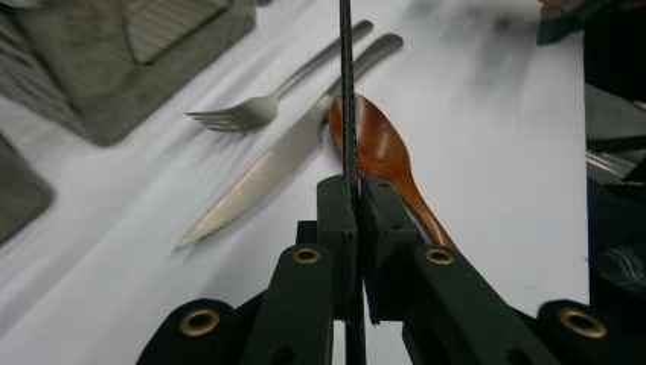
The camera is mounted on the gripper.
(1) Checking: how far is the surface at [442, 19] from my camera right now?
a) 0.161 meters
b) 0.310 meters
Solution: b
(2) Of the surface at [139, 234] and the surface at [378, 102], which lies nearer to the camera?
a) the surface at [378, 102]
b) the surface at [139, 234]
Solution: b
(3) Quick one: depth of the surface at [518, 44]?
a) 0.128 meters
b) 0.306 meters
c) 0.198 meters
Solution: b
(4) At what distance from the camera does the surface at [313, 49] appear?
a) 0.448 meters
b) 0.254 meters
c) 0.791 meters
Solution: b
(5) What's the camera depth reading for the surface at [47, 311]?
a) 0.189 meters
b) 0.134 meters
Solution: b
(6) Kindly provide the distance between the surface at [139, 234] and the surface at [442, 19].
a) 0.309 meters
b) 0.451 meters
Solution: a
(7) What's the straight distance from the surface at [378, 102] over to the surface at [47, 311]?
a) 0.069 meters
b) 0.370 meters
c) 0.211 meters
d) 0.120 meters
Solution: c
